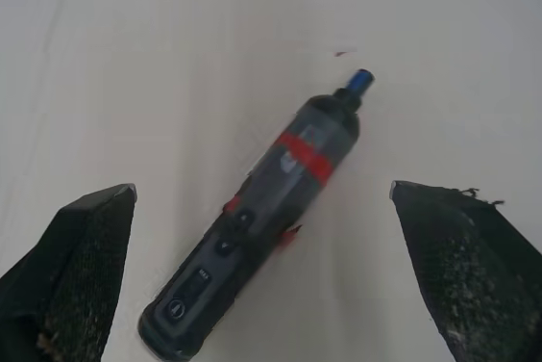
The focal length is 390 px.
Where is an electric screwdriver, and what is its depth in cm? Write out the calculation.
Location: (295, 168)
Edges: (155, 351), (369, 72)
Size in pixels = sqrt((369 - 155)^2 + (351 - 72)^2) = 352 px
Physical size ≈ 15.5 cm
Distance = focal length * physical size / size in pixels = 390 * 15.5 / 352 = 17.2 cm
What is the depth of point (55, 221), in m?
0.072
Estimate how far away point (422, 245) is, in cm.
8.6
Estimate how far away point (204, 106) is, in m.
0.207
